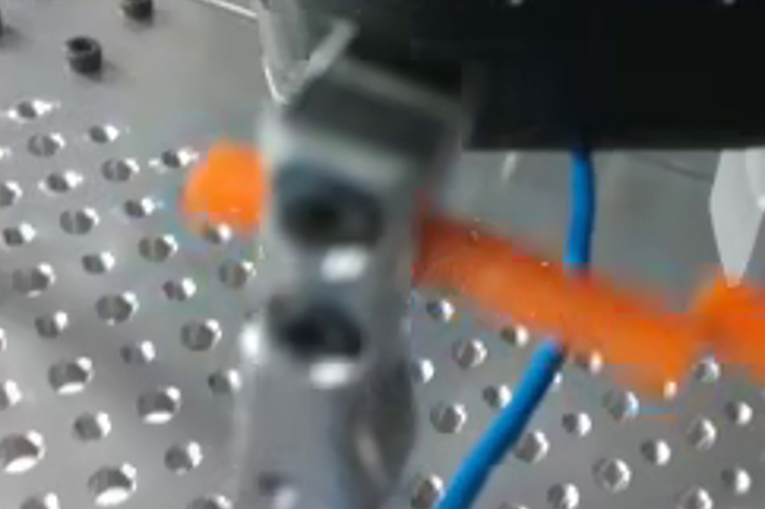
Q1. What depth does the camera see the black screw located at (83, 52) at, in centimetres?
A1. 27.5cm.

